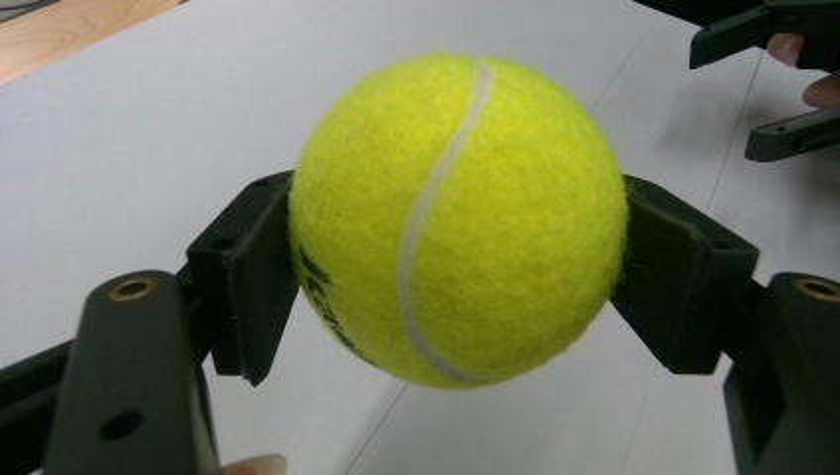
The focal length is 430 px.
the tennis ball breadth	2.1 inches
